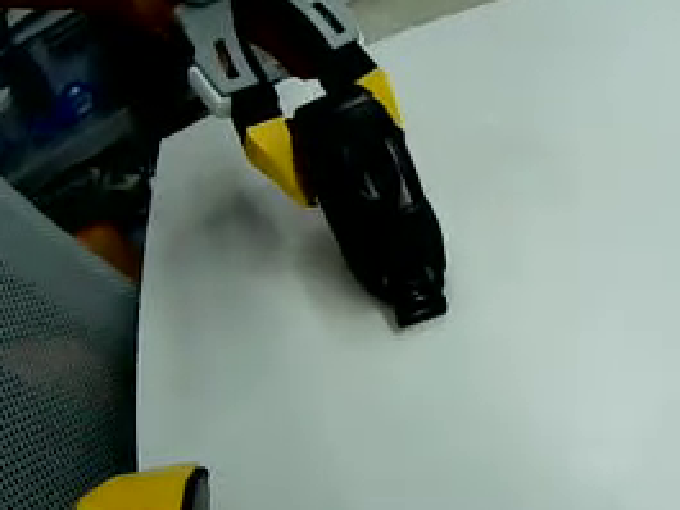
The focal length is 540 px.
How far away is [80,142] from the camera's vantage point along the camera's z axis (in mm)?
1009

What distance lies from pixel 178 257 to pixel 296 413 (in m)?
0.178

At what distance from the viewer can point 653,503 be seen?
5.46 inches

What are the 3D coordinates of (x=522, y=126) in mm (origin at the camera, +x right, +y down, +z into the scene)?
(120, -86, 341)

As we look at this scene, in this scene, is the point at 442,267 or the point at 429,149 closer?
the point at 442,267

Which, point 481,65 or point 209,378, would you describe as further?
point 481,65

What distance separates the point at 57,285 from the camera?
29.4 cm

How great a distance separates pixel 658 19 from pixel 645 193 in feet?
0.968

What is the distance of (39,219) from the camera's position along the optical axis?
313mm

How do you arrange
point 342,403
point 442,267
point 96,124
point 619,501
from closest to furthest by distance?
1. point 619,501
2. point 342,403
3. point 442,267
4. point 96,124

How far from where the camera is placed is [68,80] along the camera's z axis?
1.145 metres

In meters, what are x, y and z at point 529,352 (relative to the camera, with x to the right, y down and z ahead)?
(0.075, 0.040, 0.205)

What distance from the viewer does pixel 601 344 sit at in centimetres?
19.3

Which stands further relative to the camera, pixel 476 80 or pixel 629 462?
pixel 476 80

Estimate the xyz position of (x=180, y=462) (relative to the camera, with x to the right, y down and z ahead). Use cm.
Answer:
(-7.5, 9.2, 22.5)

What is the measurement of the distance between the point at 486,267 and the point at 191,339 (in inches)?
6.37

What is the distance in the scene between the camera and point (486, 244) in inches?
10.38

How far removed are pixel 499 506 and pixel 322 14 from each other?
26.4cm

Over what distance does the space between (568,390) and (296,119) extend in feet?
0.555

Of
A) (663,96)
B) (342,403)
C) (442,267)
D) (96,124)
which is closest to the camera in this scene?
(342,403)

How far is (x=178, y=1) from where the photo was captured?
280 mm

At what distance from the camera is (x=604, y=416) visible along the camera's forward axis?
6.70 inches

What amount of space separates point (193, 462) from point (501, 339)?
145 mm
